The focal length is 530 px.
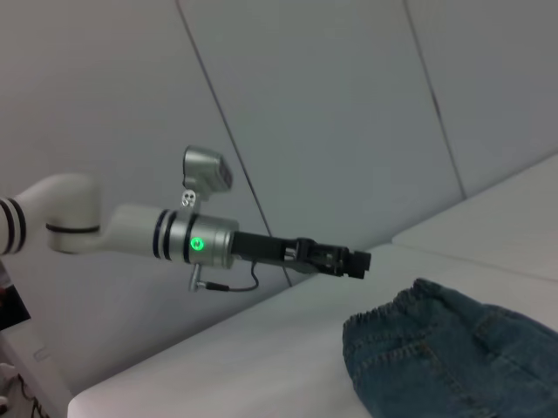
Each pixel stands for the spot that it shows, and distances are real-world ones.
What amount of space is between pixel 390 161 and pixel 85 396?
629 mm

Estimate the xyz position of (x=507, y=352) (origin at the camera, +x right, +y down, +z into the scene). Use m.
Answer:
(0.199, 0.127, 0.475)

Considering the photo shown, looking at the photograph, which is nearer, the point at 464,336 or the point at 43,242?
the point at 464,336

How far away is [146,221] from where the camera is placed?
59.5 centimetres

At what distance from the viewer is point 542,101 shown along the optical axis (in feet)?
3.35

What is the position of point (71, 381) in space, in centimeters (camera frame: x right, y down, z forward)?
(-33.4, 27.0, 83.7)

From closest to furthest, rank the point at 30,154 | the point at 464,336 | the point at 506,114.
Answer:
1. the point at 464,336
2. the point at 30,154
3. the point at 506,114

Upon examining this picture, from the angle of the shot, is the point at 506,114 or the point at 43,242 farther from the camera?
the point at 506,114

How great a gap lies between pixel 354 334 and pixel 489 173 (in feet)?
1.88

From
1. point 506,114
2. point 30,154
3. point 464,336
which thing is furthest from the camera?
point 506,114

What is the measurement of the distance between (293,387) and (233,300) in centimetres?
32.7

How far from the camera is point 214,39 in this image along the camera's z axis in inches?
32.30

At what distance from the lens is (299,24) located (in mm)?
858

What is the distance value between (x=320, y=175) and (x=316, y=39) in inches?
8.85

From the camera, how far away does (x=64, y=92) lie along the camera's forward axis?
76.5 cm

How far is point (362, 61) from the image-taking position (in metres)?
0.90

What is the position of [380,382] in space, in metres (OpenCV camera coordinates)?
(0.091, 0.163, 0.502)

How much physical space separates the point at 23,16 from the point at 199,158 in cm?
35.0

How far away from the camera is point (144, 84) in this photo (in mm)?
798

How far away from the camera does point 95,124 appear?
785mm

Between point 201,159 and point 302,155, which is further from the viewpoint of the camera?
point 302,155

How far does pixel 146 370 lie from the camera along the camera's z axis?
80.5cm

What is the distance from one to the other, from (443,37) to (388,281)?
0.46 m
